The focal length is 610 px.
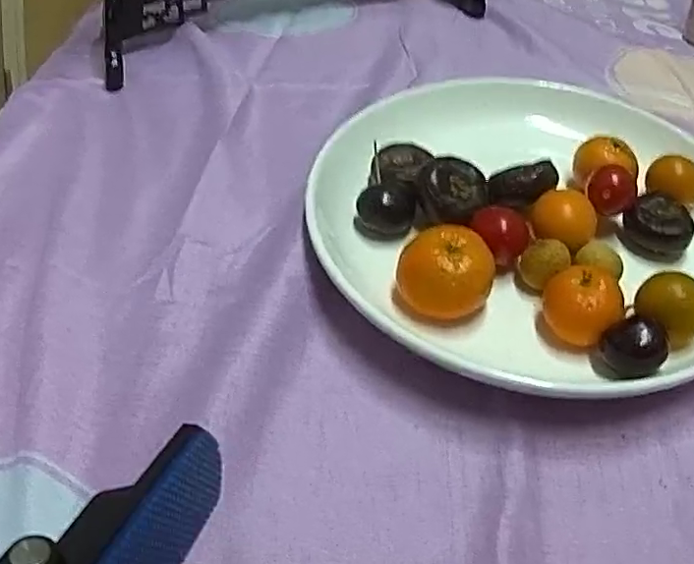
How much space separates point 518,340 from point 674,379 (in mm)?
76

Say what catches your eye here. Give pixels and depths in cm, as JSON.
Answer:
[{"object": "dark plum", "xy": [631, 346], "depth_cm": 23.2}, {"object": "purple printed tablecloth", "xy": [265, 321], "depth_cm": 27.9}, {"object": "white oval plate", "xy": [531, 115], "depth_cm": 38.7}]

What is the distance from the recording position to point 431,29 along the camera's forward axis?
21.63 inches

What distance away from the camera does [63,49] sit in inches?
22.02

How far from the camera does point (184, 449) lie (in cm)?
10.8

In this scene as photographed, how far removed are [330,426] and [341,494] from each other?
0.032m

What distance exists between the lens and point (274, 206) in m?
0.353

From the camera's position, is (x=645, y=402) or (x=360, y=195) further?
(x=360, y=195)

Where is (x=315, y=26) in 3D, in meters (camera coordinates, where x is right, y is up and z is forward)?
(-0.039, 0.253, 0.565)

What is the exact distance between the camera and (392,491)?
0.225m

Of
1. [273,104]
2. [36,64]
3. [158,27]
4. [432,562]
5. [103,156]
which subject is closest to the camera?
[432,562]

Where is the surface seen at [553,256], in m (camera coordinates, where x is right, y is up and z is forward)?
(0.097, 0.012, 0.274)

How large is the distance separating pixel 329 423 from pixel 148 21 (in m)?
0.462

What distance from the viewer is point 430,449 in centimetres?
23.8

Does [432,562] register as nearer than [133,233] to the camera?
Yes

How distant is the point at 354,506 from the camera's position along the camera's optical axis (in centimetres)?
22.2

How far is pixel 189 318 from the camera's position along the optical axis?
11.45 inches

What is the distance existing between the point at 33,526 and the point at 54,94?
40.0 cm
